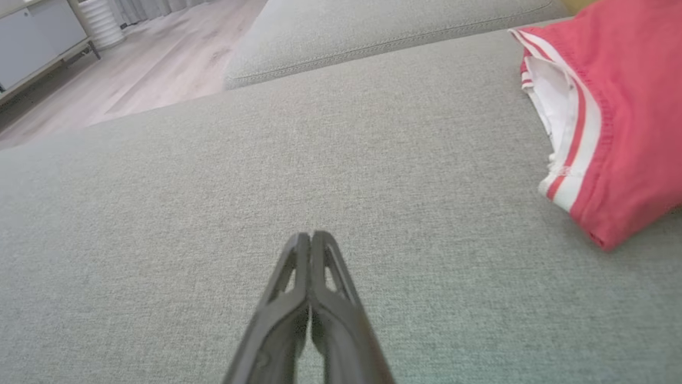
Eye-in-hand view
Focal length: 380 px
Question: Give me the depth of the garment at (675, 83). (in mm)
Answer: Its depth is about 184 mm.

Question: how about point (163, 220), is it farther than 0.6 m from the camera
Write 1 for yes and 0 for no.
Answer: 0

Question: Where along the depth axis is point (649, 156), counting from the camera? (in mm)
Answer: 171 mm or so.

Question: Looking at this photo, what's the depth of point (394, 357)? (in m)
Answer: Its depth is about 0.158 m.

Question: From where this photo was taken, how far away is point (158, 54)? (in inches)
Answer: The depth is 93.2 in.

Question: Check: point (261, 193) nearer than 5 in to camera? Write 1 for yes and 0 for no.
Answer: 0

